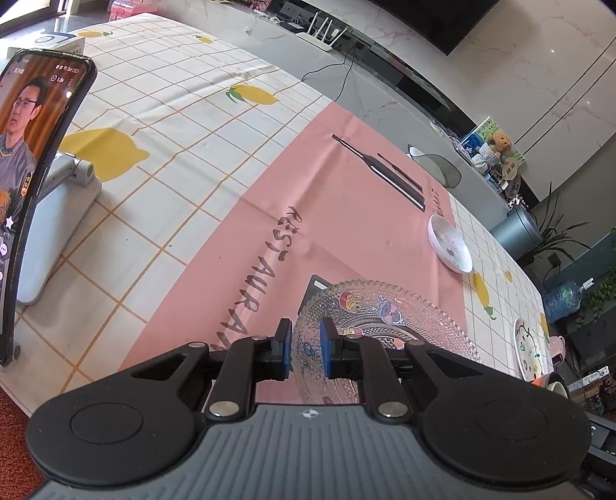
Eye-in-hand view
Question: Looking at this photo, is pixel (186,90) or pixel (497,339) farther from where the picture was taken? Tell me briefly.
Answer: Between pixel (497,339) and pixel (186,90), the one that lies farther from the camera is pixel (497,339).

Question: Which of pixel (496,338) and pixel (129,281) is at the greater distance from the camera? Tell me briefly.
Answer: Given pixel (496,338) and pixel (129,281), the farther one from the lens is pixel (496,338).

Question: I'm checking: pixel (184,459) further than 6.5 centimeters from the camera? Yes or no?
Answer: No

Question: How much distance separates the camera from pixel (230,102)? Round it. Tell me briefly.
Answer: The camera sees pixel (230,102) at a depth of 32 centimeters.

Question: Camera-to-pixel (492,315) range? Round it. Tell me briefly.
Answer: The camera is separated from pixel (492,315) by 37 centimeters.

Question: distance pixel (129,281) and pixel (186,90)
Round it. Tell me briefly.
Answer: The segment joining pixel (129,281) and pixel (186,90) has a length of 26 centimeters.

